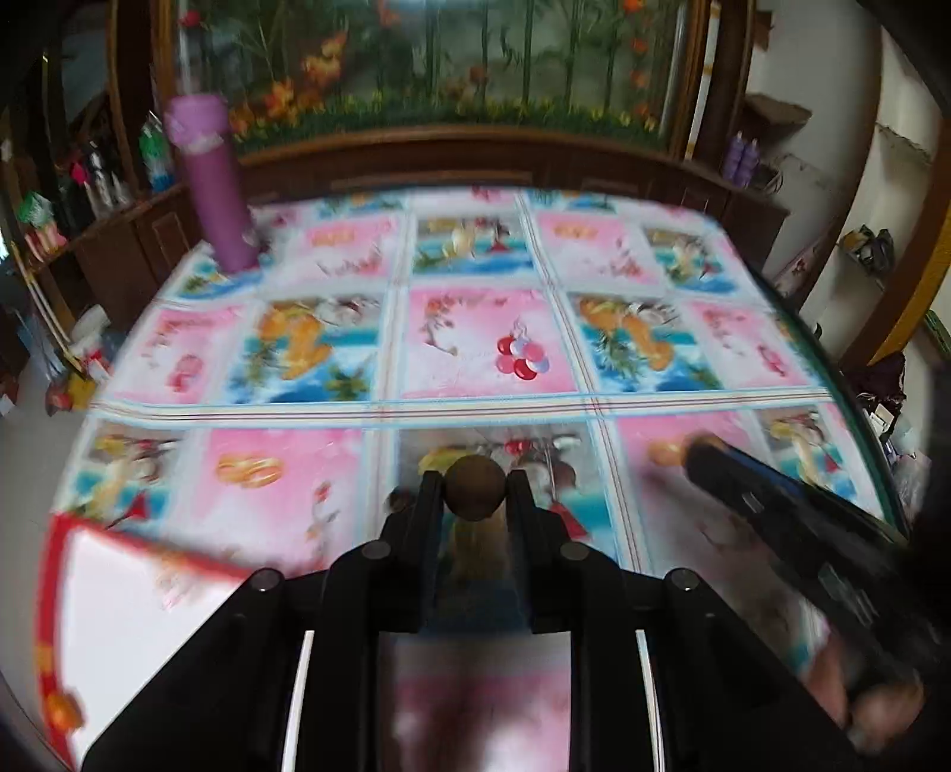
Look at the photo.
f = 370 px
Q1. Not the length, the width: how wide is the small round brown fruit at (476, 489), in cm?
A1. 1.9 centimeters

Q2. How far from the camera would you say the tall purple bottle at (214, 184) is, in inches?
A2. 10.4 inches

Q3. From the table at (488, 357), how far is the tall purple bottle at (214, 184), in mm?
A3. 337 millimeters

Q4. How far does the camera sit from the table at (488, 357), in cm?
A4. 27.0 centimeters

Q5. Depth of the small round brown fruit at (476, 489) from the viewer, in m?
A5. 0.108 meters

